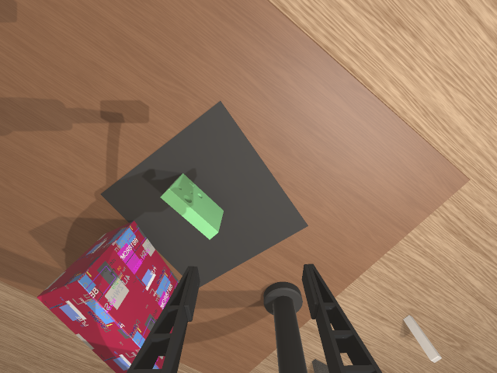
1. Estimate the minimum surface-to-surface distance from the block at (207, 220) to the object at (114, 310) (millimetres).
132 mm
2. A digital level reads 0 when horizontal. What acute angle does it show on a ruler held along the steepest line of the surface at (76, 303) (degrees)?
0°
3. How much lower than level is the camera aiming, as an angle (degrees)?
69°
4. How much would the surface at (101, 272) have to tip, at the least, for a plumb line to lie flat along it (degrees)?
0°
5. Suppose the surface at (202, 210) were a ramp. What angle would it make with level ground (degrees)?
90°
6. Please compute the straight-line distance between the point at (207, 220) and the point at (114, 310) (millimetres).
197 mm
